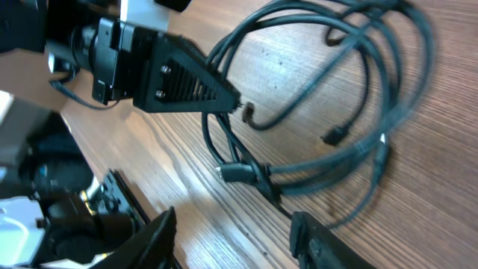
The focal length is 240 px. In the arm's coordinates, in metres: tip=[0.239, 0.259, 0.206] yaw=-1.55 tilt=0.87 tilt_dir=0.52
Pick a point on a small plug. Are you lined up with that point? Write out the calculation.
Small plug: pixel (337, 134)
Spot straight below the gripper: (333, 215)
Gap right in the picture ~ 0.016 m
Gap up in the picture ~ 0.094 m
Picture right, in the arm's axes = (cos(yaw), sin(yaw)) = (cos(-1.55), sin(-1.55)) = (0.021, -1.000)
Picture up, in the arm's axes = (-sin(yaw), cos(yaw)) = (1.000, 0.021)
Move = gap right * picture right + gap up * picture up = 0.016 * (0.021, -1.000) + 0.094 * (1.000, 0.021) = (0.094, -0.014) m
New position = tip + move = (0.239, 0.259) + (0.094, -0.014) = (0.333, 0.245) m
Distance to move = sqrt(0.094**2 + (-0.014)**2) = 0.095 m
Lined up (within 0.02 m)? 0.095 >= 0.02, so no
